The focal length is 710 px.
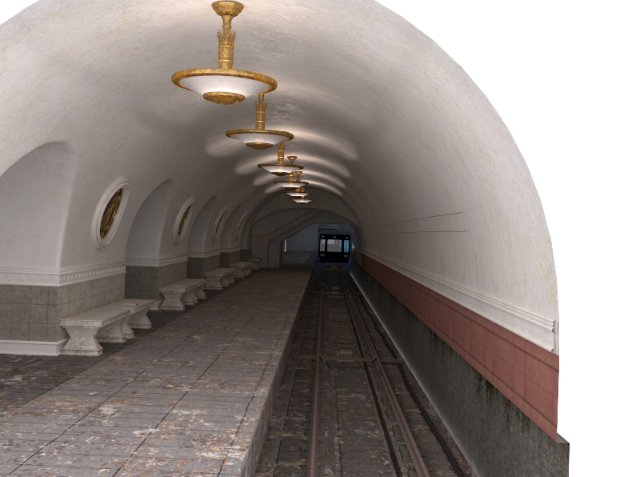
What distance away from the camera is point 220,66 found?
6.71m

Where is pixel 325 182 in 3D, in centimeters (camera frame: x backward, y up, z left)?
(-2768, 220, -28)

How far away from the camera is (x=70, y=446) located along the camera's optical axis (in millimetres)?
5914

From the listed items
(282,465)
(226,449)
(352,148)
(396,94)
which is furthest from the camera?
(352,148)

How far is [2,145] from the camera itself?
7.22 meters

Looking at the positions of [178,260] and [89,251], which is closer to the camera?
[89,251]

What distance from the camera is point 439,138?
7.90 meters

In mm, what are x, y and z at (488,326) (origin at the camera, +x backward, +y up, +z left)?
(-7968, -977, -1901)

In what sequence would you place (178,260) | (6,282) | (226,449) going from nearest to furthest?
1. (226,449)
2. (6,282)
3. (178,260)

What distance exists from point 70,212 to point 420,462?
579 cm

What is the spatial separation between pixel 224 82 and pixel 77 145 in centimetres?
339

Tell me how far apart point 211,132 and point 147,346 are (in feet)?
14.6

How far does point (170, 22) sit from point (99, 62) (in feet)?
3.08

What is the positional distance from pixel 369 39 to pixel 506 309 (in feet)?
9.72

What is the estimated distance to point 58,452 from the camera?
5.76 metres

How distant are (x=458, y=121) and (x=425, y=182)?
370 cm

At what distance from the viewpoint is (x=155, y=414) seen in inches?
277

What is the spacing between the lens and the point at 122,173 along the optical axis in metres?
11.4

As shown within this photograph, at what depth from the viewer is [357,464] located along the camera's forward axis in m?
9.33

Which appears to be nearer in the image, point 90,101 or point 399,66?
point 399,66

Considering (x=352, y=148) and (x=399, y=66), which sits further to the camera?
(x=352, y=148)

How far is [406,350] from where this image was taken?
16272 millimetres

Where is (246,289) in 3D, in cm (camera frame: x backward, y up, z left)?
(-2253, -161, 229)
